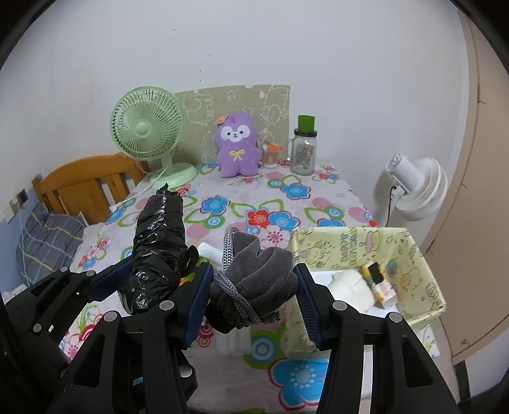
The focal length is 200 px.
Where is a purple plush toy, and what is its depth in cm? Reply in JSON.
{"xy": [237, 146], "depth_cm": 56.5}
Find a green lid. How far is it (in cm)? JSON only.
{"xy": [306, 124], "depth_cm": 51.1}
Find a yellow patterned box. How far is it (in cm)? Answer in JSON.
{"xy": [410, 248], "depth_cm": 22.1}
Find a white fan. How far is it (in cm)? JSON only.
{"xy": [417, 188], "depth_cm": 55.7}
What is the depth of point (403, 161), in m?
0.542
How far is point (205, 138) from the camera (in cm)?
66.0
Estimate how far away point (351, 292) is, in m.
0.239
